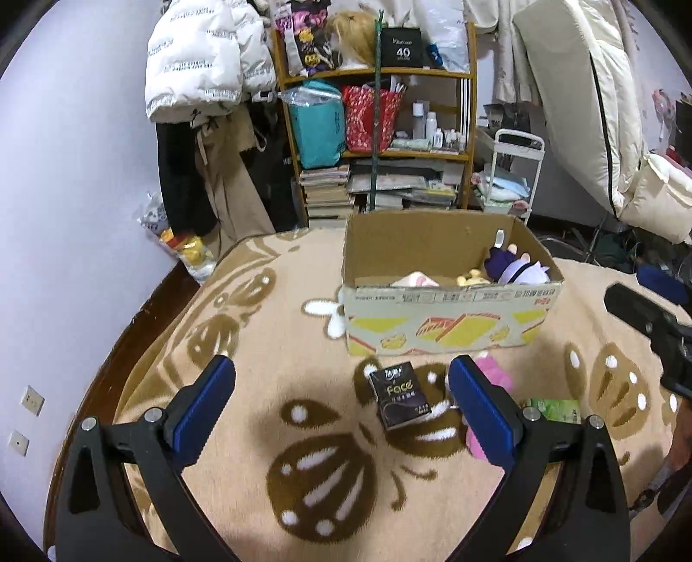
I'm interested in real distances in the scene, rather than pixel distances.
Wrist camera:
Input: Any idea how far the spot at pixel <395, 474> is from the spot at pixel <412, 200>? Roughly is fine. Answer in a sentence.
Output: The 3D distance between the spot at pixel <395, 474> and the spot at pixel <412, 200> comes to 40 inches.
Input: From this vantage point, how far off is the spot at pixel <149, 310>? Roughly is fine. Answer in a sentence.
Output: In camera coordinates, the spot at pixel <149, 310> has a depth of 38 inches.
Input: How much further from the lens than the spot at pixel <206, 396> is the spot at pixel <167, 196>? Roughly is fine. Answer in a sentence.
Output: In this image, the spot at pixel <167, 196> is behind the spot at pixel <206, 396> by roughly 28 inches.
